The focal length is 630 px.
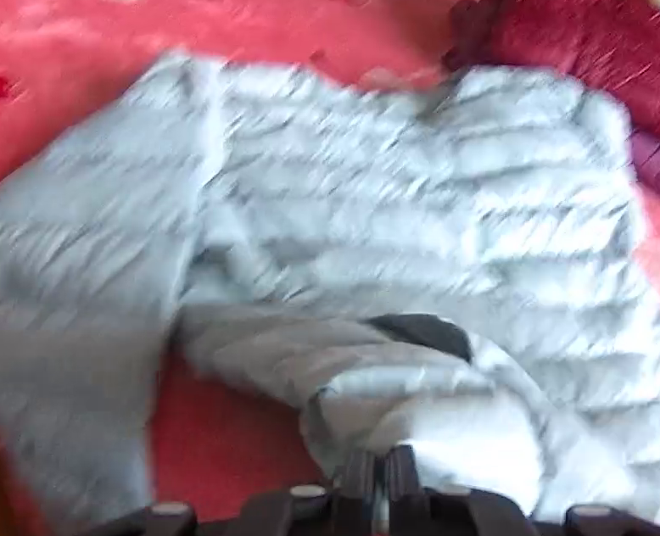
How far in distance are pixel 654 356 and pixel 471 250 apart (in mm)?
145

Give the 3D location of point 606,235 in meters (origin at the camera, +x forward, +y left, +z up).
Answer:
(0.466, -0.216, 0.028)

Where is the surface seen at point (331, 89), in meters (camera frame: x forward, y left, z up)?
(0.518, 0.000, 0.149)

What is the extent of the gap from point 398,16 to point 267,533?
0.768m

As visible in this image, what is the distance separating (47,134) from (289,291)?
22.4cm

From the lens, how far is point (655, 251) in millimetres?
558

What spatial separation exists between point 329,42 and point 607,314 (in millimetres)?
408

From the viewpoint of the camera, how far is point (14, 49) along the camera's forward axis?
481mm

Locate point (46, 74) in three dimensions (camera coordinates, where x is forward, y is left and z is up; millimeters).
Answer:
(468, 233, 160)

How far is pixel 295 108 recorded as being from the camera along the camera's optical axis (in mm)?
479

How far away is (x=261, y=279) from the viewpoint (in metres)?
0.338

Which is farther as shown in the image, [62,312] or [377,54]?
[377,54]

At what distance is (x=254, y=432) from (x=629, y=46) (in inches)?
22.61

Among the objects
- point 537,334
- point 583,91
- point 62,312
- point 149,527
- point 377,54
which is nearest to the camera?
point 149,527

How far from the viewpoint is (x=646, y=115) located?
604 millimetres

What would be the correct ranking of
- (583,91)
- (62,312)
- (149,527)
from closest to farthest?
(149,527), (62,312), (583,91)

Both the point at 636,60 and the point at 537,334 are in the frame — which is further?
the point at 636,60

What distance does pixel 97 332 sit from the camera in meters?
0.308

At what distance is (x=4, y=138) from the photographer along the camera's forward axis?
15.88 inches

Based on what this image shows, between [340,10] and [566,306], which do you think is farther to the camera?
[340,10]

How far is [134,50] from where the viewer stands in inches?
20.83

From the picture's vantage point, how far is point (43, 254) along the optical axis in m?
0.321

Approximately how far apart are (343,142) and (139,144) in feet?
0.517
